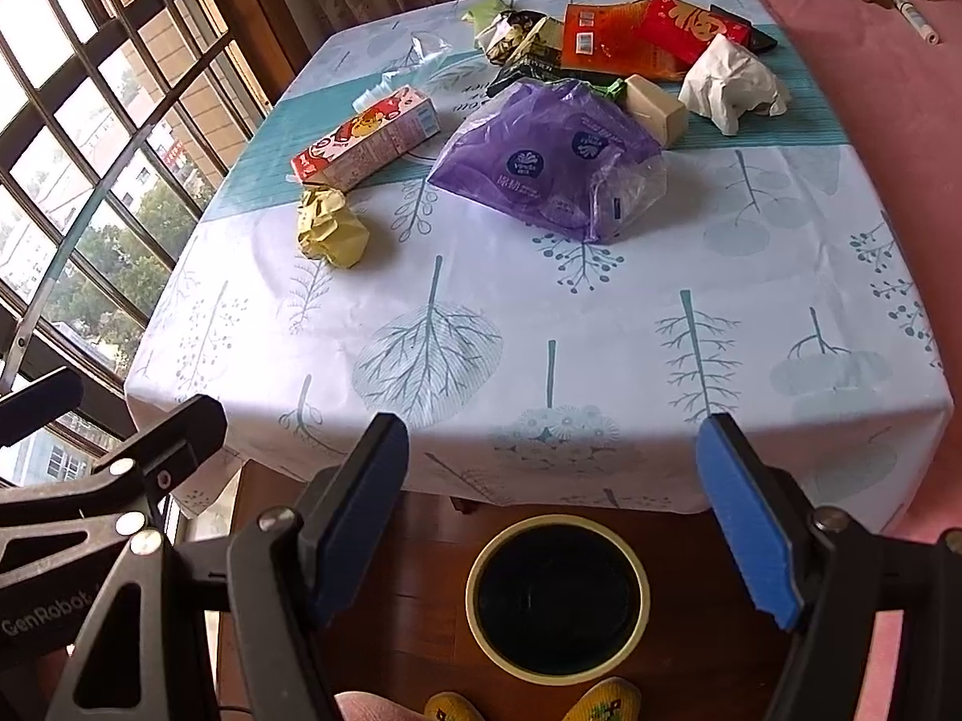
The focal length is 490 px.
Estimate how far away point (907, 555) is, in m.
0.066
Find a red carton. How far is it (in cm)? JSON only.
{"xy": [368, 139], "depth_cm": 39.5}
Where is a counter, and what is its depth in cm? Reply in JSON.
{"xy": [552, 348], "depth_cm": 28.7}
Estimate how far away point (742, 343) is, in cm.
26.5
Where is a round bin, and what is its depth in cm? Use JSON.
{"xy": [556, 596], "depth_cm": 71.1}
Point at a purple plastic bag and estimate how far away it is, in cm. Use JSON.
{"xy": [552, 163], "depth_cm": 32.5}
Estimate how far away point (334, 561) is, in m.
0.072
